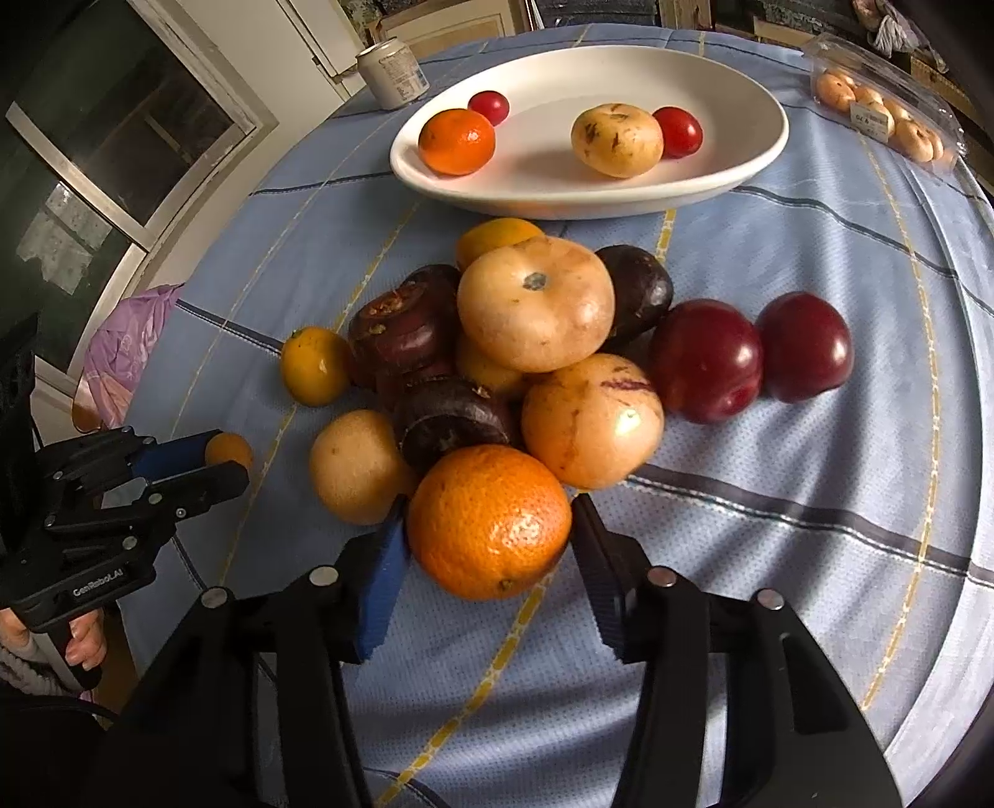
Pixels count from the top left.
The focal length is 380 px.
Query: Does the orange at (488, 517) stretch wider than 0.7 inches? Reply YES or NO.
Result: YES
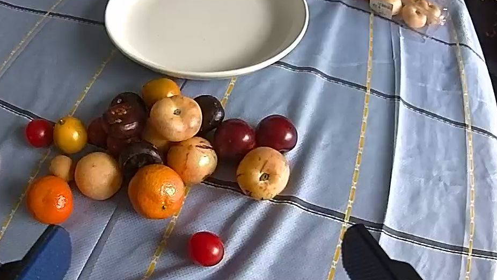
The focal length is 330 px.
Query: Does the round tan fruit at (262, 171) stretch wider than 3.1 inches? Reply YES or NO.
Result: NO
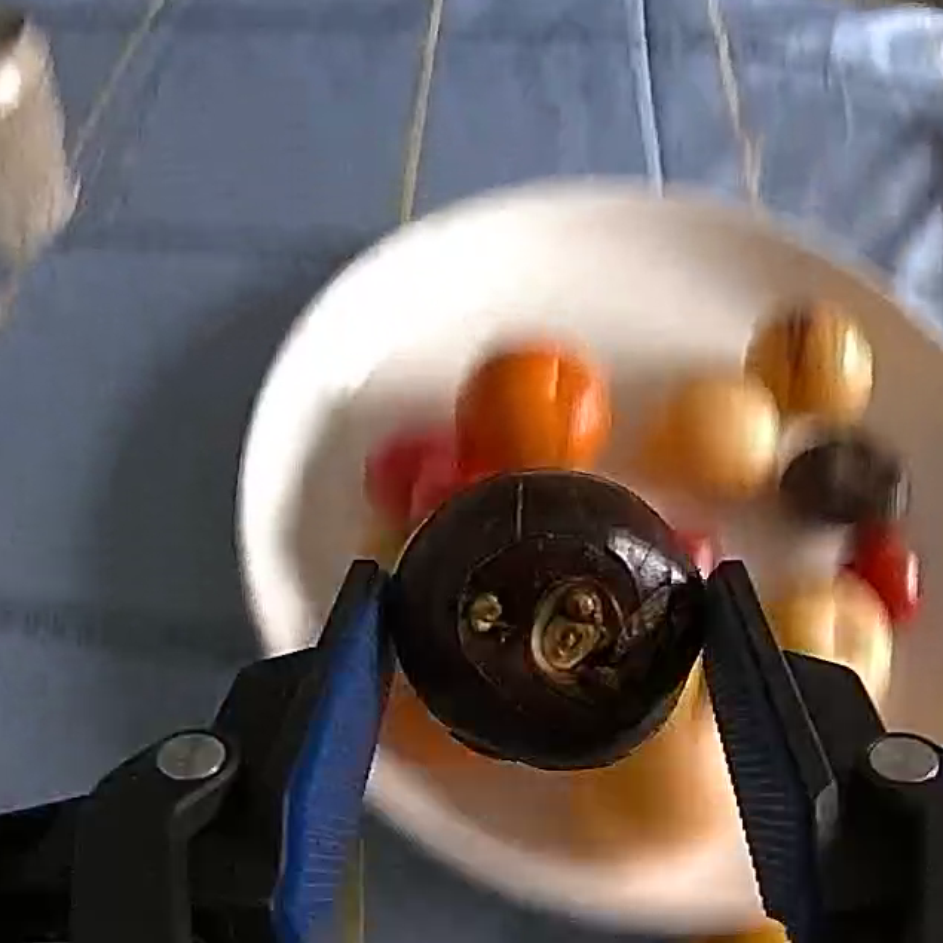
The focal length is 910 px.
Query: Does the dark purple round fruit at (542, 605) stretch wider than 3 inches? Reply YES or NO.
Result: NO
